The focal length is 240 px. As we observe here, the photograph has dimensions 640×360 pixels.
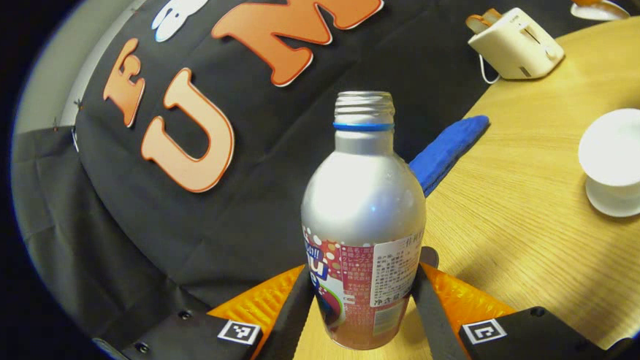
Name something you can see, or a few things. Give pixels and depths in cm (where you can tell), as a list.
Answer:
- silver water bottle (363, 227)
- toaster (516, 44): 25.9 cm
- white teacup (623, 154)

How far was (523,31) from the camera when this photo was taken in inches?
9.07

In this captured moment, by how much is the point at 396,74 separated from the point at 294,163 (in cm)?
33.5

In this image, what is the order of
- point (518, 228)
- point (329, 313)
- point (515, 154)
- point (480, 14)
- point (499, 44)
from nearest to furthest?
point (329, 313) → point (518, 228) → point (515, 154) → point (499, 44) → point (480, 14)

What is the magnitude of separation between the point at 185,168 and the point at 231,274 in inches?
14.73

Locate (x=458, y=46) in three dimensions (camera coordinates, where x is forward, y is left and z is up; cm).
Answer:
(43.1, -34.0, 39.7)

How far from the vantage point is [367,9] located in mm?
414

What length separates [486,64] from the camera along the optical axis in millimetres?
429

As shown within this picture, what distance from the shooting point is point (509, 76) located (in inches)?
14.38

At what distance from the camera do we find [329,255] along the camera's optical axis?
8.8 centimetres

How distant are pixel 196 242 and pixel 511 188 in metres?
0.747

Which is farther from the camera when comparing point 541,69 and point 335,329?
point 541,69

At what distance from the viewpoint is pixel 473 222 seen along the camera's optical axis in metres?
0.239

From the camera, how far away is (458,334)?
0.181 ft

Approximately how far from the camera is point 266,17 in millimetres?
435

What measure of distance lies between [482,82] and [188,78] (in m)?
0.788

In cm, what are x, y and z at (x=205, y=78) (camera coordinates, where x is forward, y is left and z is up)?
(49.3, 30.3, 28.4)

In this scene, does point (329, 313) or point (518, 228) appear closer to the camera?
point (329, 313)
